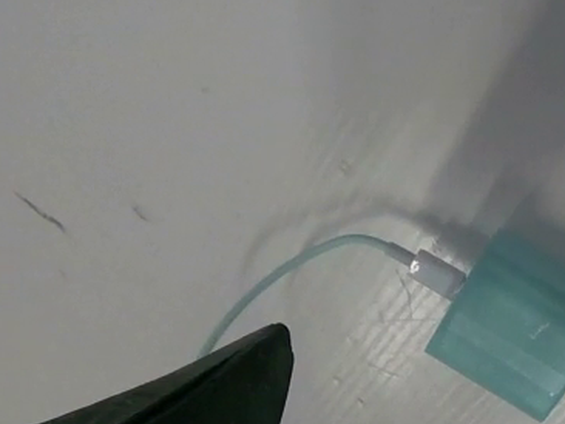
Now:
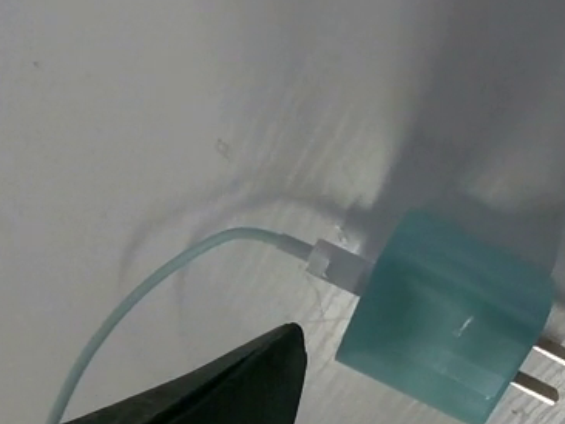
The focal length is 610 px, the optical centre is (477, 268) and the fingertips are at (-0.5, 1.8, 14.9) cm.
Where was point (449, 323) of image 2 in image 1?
[525, 328]
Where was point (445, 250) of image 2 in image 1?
[525, 266]
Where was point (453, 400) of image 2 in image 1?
[521, 394]
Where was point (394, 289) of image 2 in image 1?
[481, 296]
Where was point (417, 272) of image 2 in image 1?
[502, 283]
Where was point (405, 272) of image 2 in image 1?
[491, 282]
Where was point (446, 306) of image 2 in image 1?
[524, 313]
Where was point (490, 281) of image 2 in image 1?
[561, 296]
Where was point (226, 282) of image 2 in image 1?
[332, 282]
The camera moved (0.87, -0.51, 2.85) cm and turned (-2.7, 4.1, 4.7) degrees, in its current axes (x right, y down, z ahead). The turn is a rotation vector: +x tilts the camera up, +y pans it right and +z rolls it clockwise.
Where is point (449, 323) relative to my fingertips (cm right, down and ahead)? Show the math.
Same point in image 1: (525, 328)
Lens distortion: small
Corrected for the turn = (525, 328) rotated by (2.7, -4.1, -4.7) degrees = (485, 297)
Parallax in x = 485 - 449 = 36 px
Pixels from centre = 485 - 477 = 8 px
Depth = (focal length · move right - pixels from centre · move ahead) / parallax = (610 · 0.87 - 8 · 2.85) / 36 = (530.7 - 22.8) / 36 = 507.9 / 36 = 14.1 cm
Right of the camera = (x - centre x) · depth / focal length = (449 - 477) · 14.1 / 610 = -0.6 cm
Down from the camera = (y - centre y) · depth / focal length = (323 - 268) · 14.1 / 610 = 1.3 cm
Offset = (right, down, depth) - fingertips = (-0.6, 1.3, 14.1) - (-0.5, 1.8, 14.9) = (-0.1, -0.5, -0.8) cm
Between the fingers? yes
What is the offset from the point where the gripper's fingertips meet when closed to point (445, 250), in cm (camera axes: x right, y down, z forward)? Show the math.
Same point in image 1: (525, 266)
Lens distortion: small
Corrected for the turn = (525, 266) rotated by (2.7, -4.1, -4.7) degrees = (480, 235)
Parallax in x = 480 - 445 = 35 px
Pixels from centre = 480 - 477 = 3 px
Depth = (focal length · move right - pixels from centre · move ahead) / parallax = (610 · 0.87 - 3 · 2.85) / 35 = (530.7 - 8.55) / 35 = 522.15 / 35 = 14.9 cm
Right of the camera = (x - centre x) · depth / focal length = (445 - 477) · 14.9 / 610 = -0.8 cm
Down from the camera = (y - centre y) · depth / focal length = (250 - 268) · 14.9 / 610 = -0.4 cm
Offset = (right, down, depth) - fingertips = (-0.8, -0.4, 14.9) - (-0.5, 1.8, 14.9) = (-0.3, -2.2, 0.0) cm
Between the fingers? no
